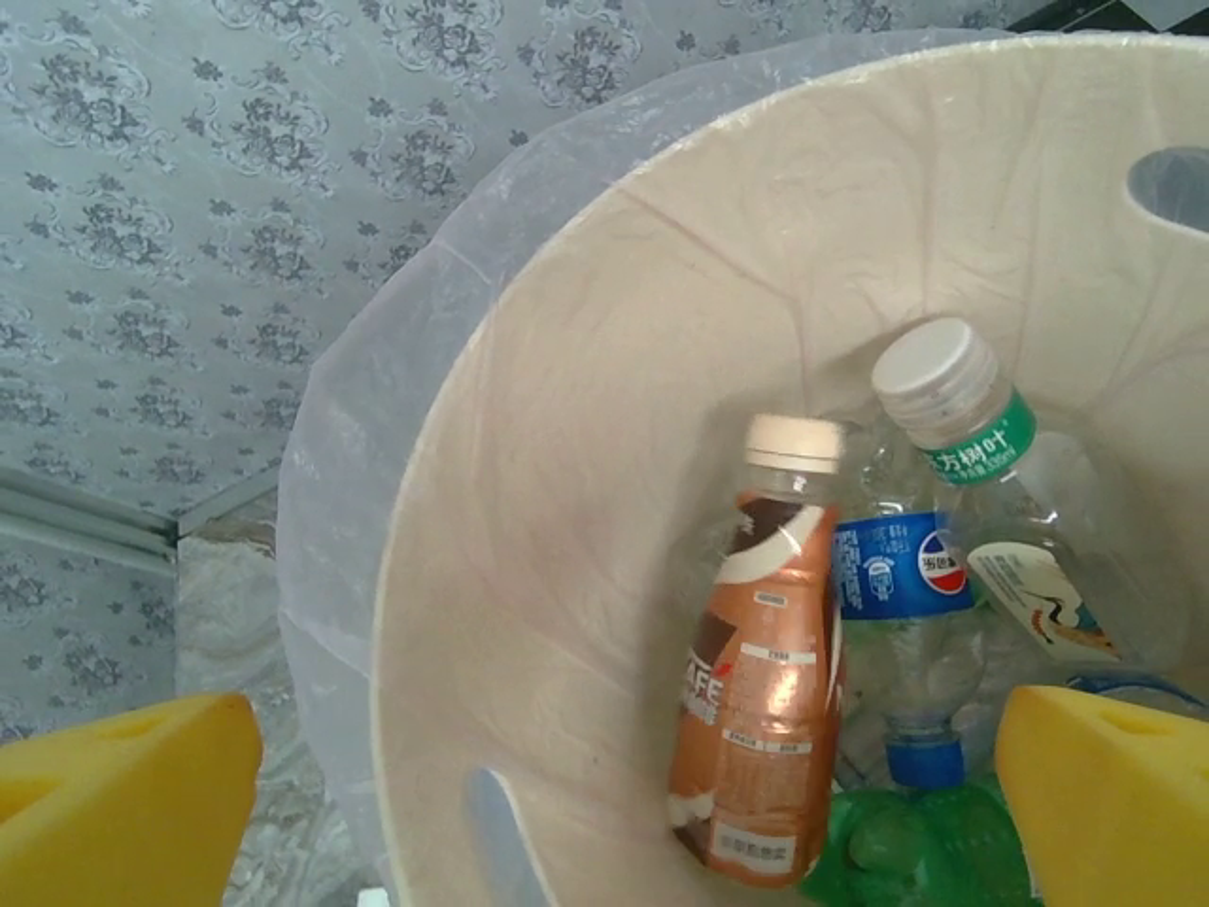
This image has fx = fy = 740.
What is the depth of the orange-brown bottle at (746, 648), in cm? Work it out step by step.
Actual size ≈ 5.1 cm
Edge pixels: (693, 642), (838, 659)
Apparent size = sqrt((838 - 693)^2 + (659 - 642)^2) = 146 px
Distance from the camera = focal length * actual size / apparent size = 740 * 5.1 / 146 = 25.8 cm
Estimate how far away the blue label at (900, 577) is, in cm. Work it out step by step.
Actual size ≈ 4.1 cm
Edge pixels: (893, 517), (905, 617)
Apparent size = sqrt((905 - 893)^2 + (617 - 517)^2) = 101 px
Distance from the camera = focal length * actual size / apparent size = 740 * 4.1 / 101 = 30.0 cm
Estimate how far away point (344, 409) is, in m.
0.188
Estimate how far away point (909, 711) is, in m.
0.310
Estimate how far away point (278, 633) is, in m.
0.574
